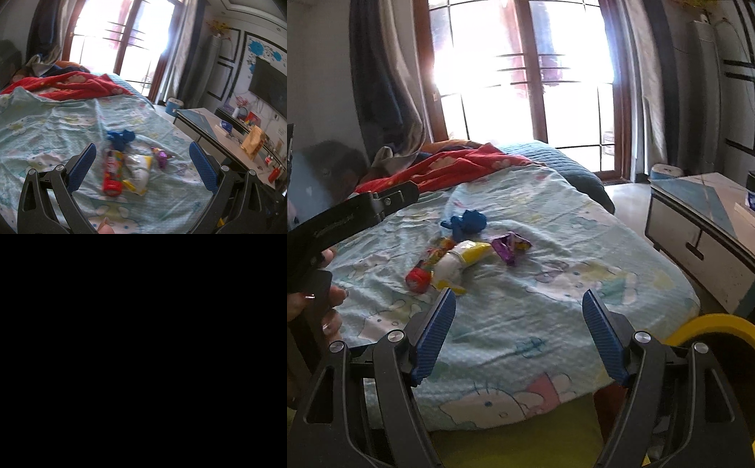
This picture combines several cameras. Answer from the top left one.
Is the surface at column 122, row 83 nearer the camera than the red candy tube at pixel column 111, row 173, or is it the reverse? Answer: The red candy tube at pixel column 111, row 173
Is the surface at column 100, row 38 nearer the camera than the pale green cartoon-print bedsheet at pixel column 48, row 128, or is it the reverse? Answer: The pale green cartoon-print bedsheet at pixel column 48, row 128
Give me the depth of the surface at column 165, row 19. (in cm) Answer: ~148.5cm
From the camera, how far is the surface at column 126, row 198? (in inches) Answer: ~6.7in
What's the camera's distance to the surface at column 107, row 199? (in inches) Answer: ~6.1in
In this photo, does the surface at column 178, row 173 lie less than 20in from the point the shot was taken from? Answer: Yep
